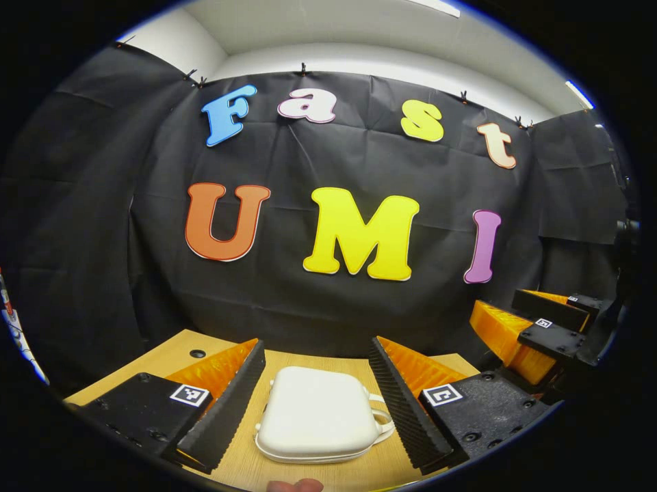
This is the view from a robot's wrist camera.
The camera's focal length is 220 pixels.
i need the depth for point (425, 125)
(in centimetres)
Depth: 63.8 centimetres.
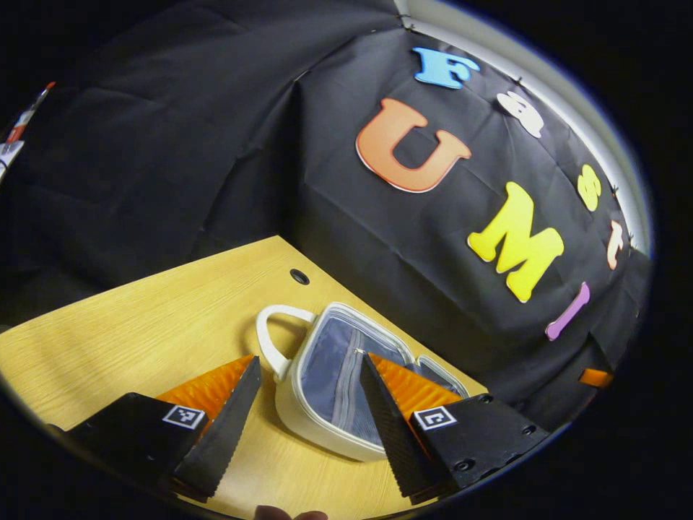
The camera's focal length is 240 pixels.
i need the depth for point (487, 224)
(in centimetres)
Depth: 57.1 centimetres.
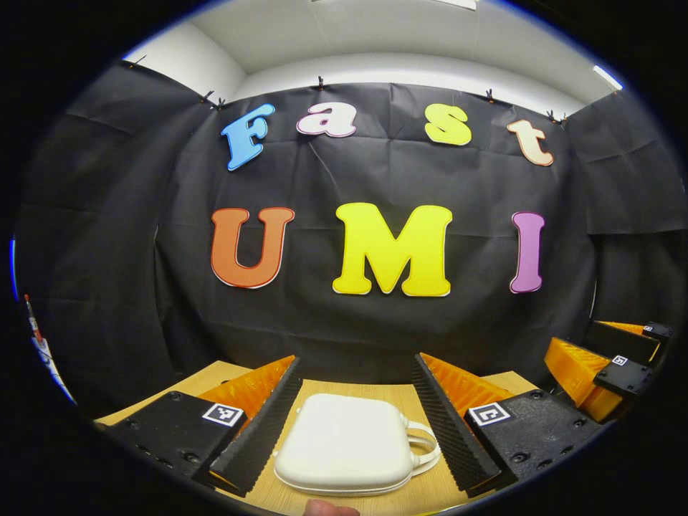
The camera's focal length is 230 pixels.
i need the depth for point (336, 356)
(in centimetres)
Depth: 61.6 centimetres.
